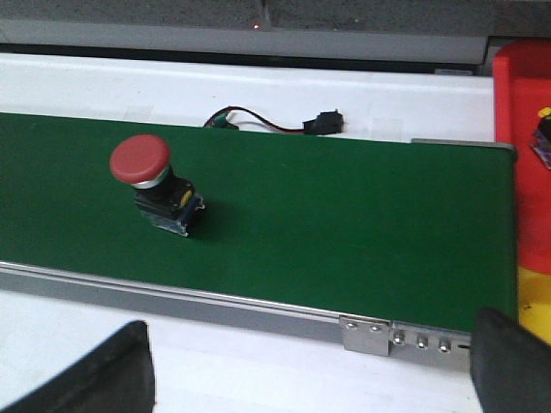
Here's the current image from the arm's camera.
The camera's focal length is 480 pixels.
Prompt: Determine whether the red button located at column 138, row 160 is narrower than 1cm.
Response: no

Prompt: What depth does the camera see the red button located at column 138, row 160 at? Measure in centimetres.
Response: 29.4cm

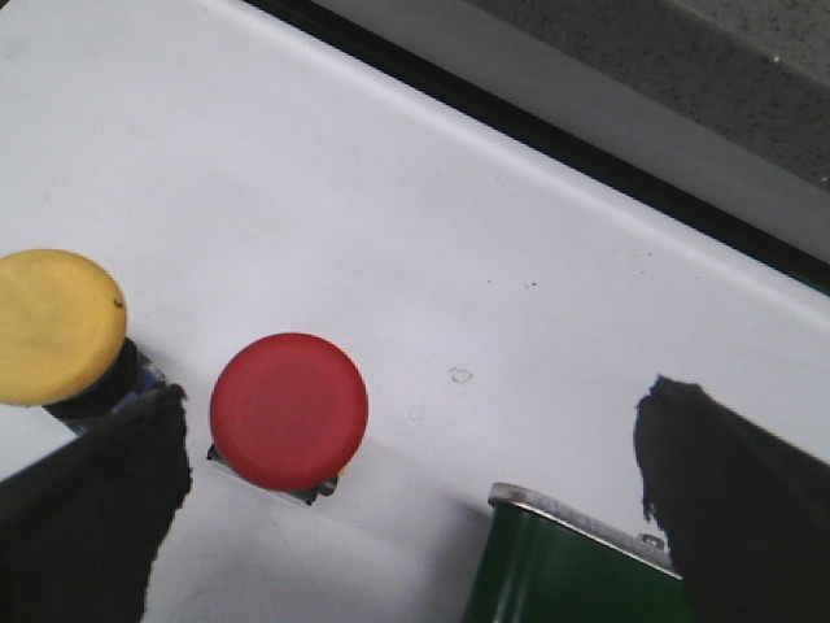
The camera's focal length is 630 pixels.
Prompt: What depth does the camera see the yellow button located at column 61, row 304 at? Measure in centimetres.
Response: 15.3cm

